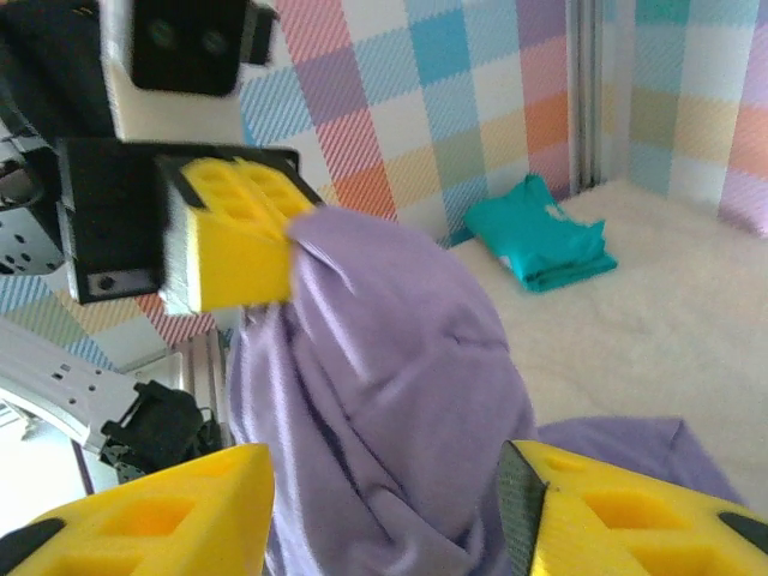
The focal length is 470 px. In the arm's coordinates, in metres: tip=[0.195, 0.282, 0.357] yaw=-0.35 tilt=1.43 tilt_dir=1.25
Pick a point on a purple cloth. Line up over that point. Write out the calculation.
Purple cloth: at (379, 387)
Where the gripper would land: (419, 554)
Error right in the image ~ -0.003 m
Error up in the image ~ 0.028 m
Image right, in the arm's axes = (cos(yaw), sin(yaw)) = (cos(-0.35), sin(-0.35)) = (0.939, -0.343)
Image up, in the arm's axes = (-sin(yaw), cos(yaw)) = (0.343, 0.939)
Move = error right * image right + error up * image up = -0.003 * (0.939, -0.343) + 0.028 * (0.343, 0.939) = (0.007, 0.027) m
Target = tip + move = (0.195, 0.282) + (0.007, 0.027) = (0.202, 0.309) m
Length of the move = sqrt(0.007**2 + 0.027**2) = 0.028 m
Lined up to begin with (within 0.02 m)? 0.028 >= 0.02, so no
